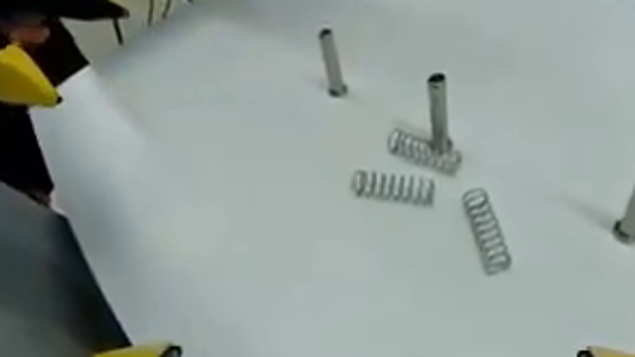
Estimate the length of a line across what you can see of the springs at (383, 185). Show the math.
Real span ≈ 5.6 cm
Edges: (351, 181), (434, 193)
Span in pixels = sqrt((434 - 351)^2 + (193 - 181)^2) = 84 px
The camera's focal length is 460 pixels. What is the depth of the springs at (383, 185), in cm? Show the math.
Depth = focal length * real span / span in pixels = 460 * 5.6 / 84 = 30.7 cm
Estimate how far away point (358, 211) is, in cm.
28.6
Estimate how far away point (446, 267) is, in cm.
24.6
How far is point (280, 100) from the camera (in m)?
0.389
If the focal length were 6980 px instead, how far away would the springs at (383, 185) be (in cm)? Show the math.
Depth = focal length * real span / span in pixels = 6980 * 5.6 / 84 = 465.3 cm
